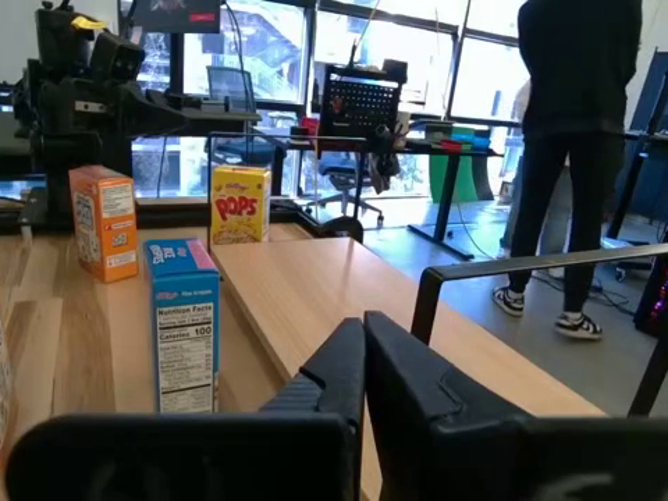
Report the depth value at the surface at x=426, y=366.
0.07 m, roughly.

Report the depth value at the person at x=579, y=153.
2.00 m, roughly.

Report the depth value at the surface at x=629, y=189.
3.56 m, roughly.

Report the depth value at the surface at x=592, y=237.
2.06 m, roughly.

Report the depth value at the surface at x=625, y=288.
3.02 m, roughly.

